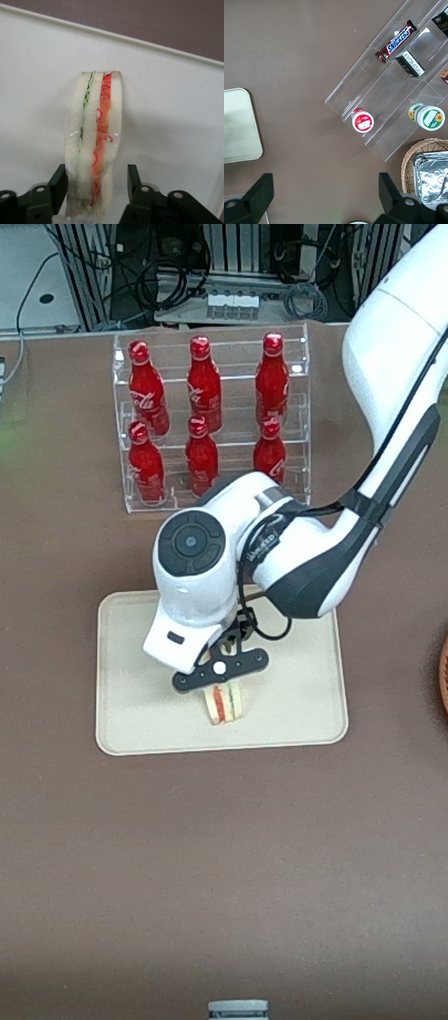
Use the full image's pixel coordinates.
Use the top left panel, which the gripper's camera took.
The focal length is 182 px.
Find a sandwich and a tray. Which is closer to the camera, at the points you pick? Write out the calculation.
Sandwich: at (95, 135), depth ≈ 14.9 cm
Tray: at (181, 107), depth ≈ 22.5 cm
Comparison: 14.9 < 22.5
Closer: sandwich
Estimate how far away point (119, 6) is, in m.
0.203
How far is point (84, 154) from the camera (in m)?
0.145
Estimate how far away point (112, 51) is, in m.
0.212
